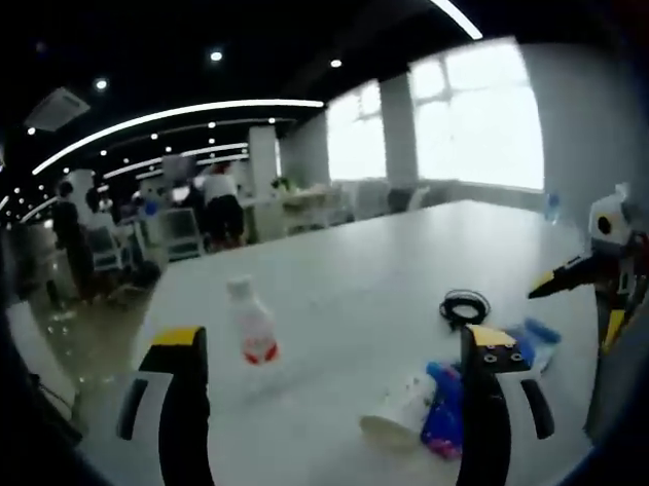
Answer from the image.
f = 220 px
Q: Does the surface at column 309, row 214 sit beyond the 190 centimetres mark from the camera?
[1] Yes
[2] No
A: 1
Q: Does the surface at column 370, row 421 sit beyond the 33 centimetres mark from the camera?
[1] Yes
[2] No
A: 2
Q: Does the surface at column 322, row 109 sit beyond the 840 centimetres mark from the camera?
[1] Yes
[2] No
A: 2
Q: Does the surface at column 214, row 183 sit beyond the 400 centimetres mark from the camera?
[1] Yes
[2] No
A: 2
Q: Does the surface at column 397, row 115 sit beyond the 100 centimetres mark from the camera?
[1] Yes
[2] No
A: 1
Q: Does the surface at column 308, row 104 sit beyond the 200 centimetres mark from the camera?
[1] No
[2] Yes
A: 2
